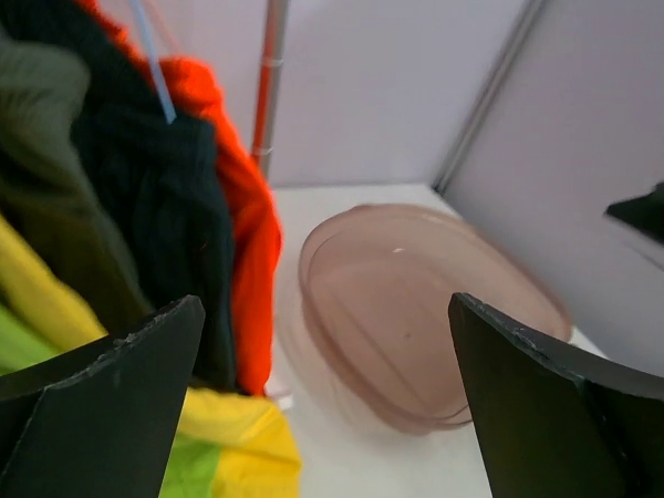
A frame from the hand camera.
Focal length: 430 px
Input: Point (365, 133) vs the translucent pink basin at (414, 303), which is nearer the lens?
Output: The translucent pink basin at (414, 303).
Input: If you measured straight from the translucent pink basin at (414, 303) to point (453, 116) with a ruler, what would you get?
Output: Roughly 51.8 cm.
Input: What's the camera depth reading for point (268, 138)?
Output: Roughly 46.4 cm.
